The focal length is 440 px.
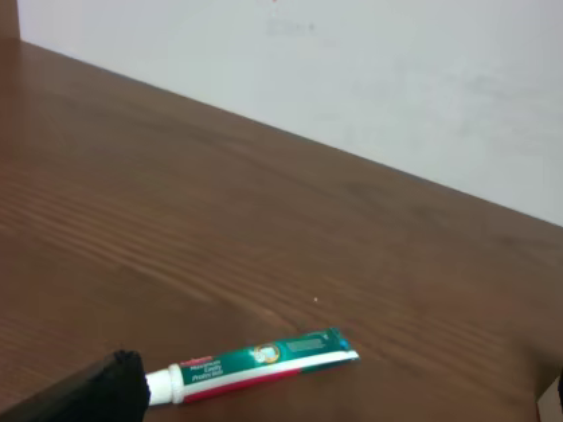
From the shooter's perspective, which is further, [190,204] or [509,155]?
[509,155]

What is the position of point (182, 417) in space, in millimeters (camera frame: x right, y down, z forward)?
(-55, 117, 254)

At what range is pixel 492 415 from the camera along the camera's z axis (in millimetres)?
288

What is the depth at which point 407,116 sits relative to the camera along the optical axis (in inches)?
21.81

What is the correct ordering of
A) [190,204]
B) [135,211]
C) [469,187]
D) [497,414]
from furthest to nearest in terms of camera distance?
[469,187]
[190,204]
[135,211]
[497,414]

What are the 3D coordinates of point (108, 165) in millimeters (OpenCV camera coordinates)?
(-167, -44, 455)

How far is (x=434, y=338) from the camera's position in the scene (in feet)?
1.123

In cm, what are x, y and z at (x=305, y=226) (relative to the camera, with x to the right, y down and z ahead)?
(2.6, 1.5, 43.8)

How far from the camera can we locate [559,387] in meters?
0.078

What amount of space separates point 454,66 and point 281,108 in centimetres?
23.2

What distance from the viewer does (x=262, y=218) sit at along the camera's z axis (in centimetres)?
43.4

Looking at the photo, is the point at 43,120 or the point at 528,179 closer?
the point at 43,120

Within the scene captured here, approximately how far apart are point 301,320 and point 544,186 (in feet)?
1.364

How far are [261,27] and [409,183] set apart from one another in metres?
0.275

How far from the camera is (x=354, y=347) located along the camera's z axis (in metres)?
0.319

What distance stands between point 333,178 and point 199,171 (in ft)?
0.527

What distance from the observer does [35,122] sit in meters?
0.493

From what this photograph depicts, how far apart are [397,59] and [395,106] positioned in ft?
0.193

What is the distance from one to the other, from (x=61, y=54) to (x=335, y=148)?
0.409 meters

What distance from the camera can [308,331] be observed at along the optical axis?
32.5 centimetres

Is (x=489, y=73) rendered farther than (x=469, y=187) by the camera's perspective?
No

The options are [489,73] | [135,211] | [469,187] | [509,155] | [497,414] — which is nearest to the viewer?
[497,414]

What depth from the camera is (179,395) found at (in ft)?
0.824
